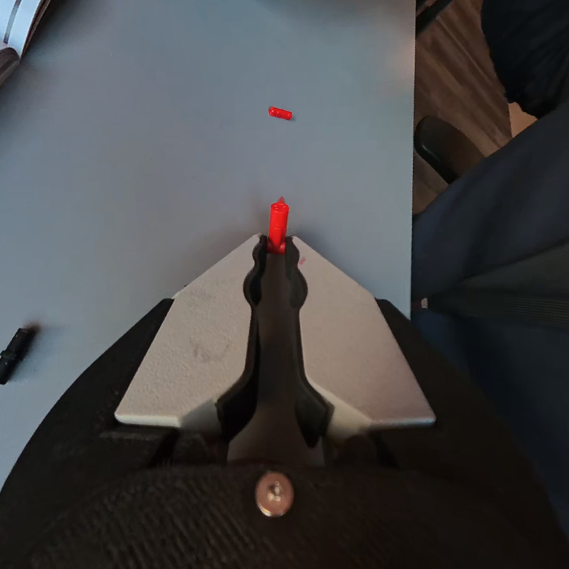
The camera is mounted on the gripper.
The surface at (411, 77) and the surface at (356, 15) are 8.0 centimeters apart.
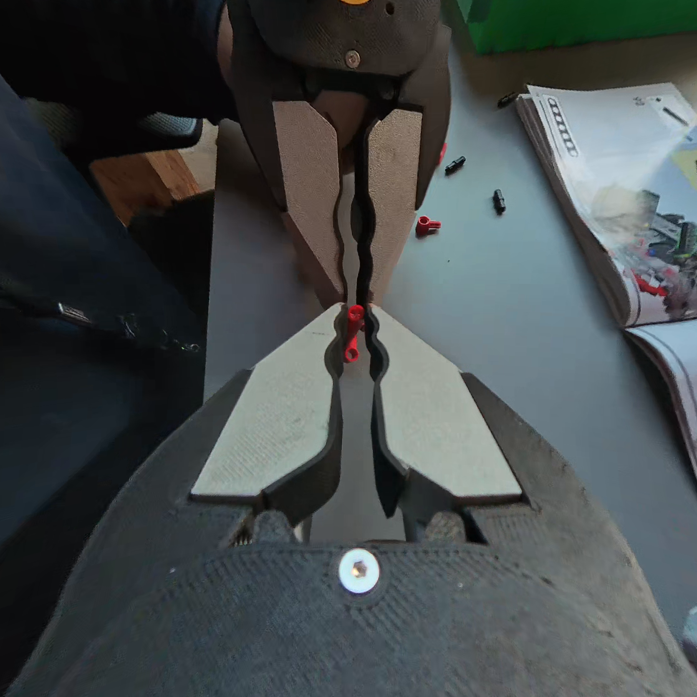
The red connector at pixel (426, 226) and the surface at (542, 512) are 18.5 centimeters apart.
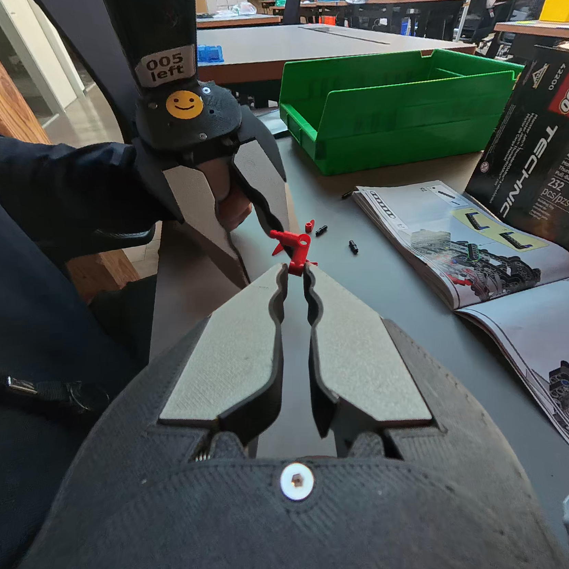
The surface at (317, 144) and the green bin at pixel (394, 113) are 10.3 centimeters apart.
